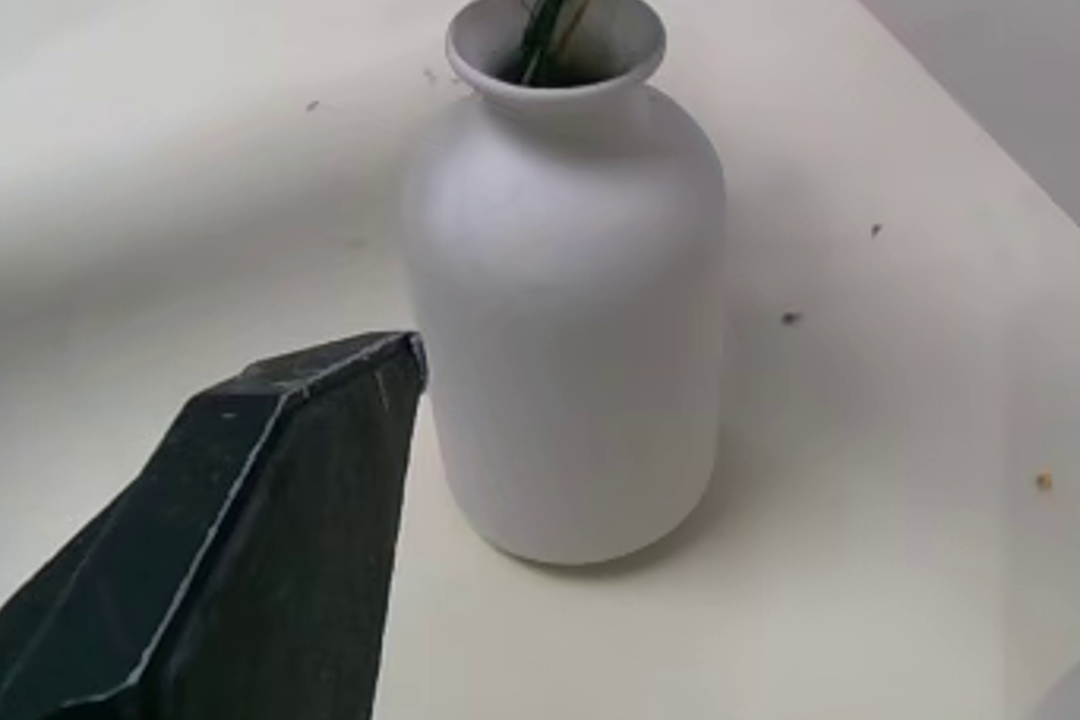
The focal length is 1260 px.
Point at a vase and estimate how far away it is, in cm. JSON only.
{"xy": [566, 206], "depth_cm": 25.1}
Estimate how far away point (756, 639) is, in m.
0.33
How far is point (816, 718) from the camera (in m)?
0.32
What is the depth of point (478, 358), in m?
0.28
